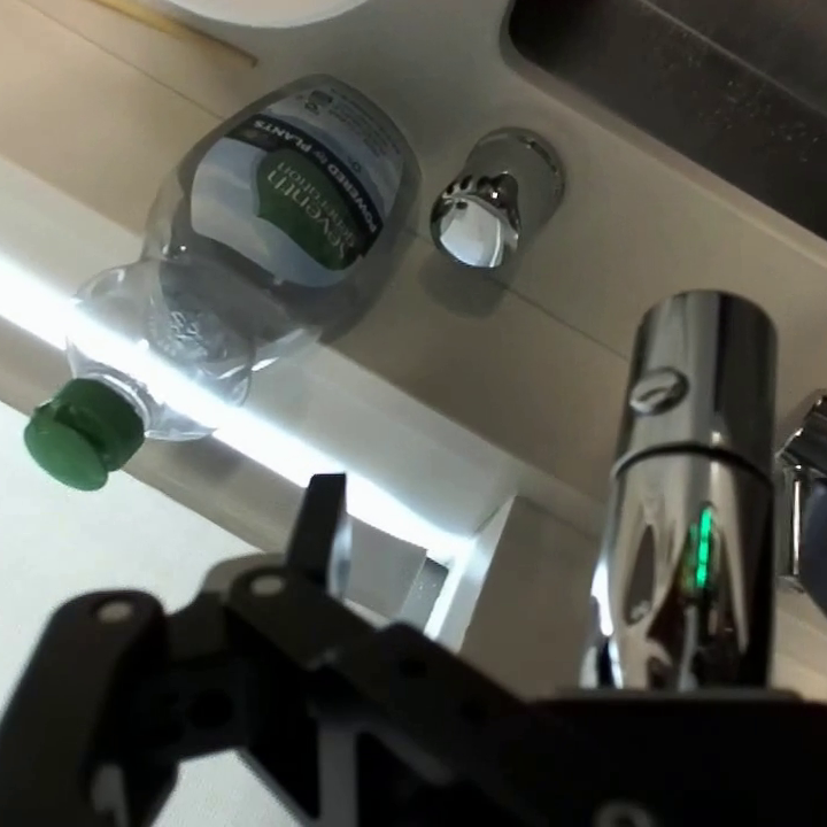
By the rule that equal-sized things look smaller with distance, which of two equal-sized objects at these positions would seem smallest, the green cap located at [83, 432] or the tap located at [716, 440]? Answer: the green cap
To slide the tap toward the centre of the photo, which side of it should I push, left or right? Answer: right
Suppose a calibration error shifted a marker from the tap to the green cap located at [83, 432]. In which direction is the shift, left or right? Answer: left
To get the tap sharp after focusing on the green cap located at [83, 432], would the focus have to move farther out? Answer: no
